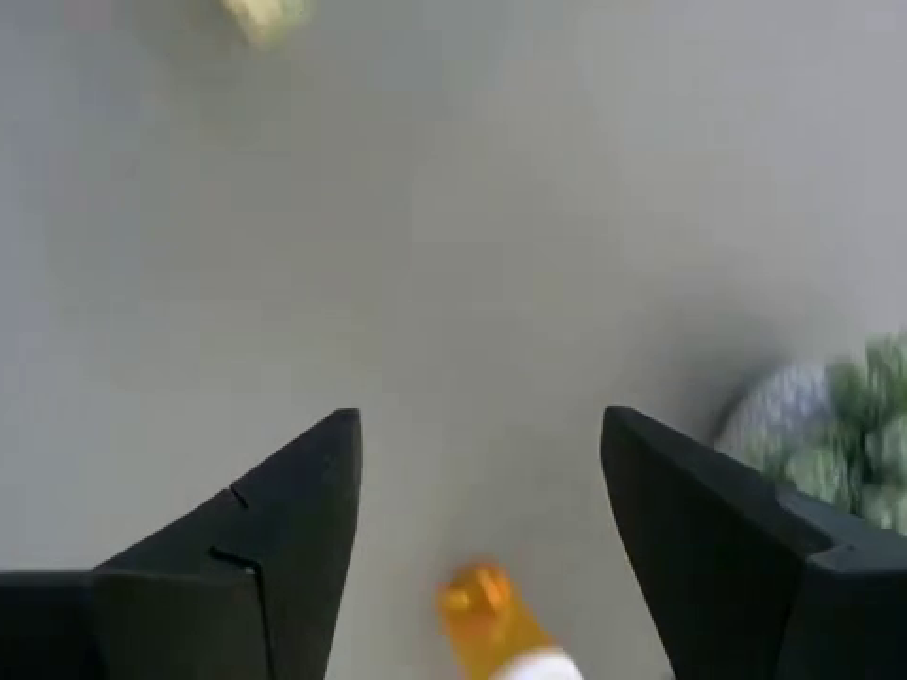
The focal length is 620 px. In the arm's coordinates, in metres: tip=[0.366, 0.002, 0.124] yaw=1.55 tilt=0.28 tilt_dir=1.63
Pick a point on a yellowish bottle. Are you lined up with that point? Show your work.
Yellowish bottle: pixel (507, 650)
Spot straight below the gripper: (368, 274)
Error right in the picture ≈ 0.045 m
Error up in the picture ≈ -0.152 m
Picture right, in the arm's axes = (cos(yaw), sin(yaw)) = (cos(1.55), sin(1.55)) = (0.021, 1.000)
Picture up, in the arm's axes = (-sin(yaw), cos(yaw)) = (-1.000, 0.021)
Move = error right * picture right + error up * picture up = 0.045 * (0.021, 1.000) + (-0.152) * (-1.000, 0.021) = (0.153, 0.042) m
Target = tip + move = (0.366, 0.002) + (0.153, 0.042) = (0.519, 0.044) m
Length of the move = sqrt(0.153^2 + 0.042^2) = 0.159 m
Lined up (within 0.02 m)? 0.159 >= 0.02, so no
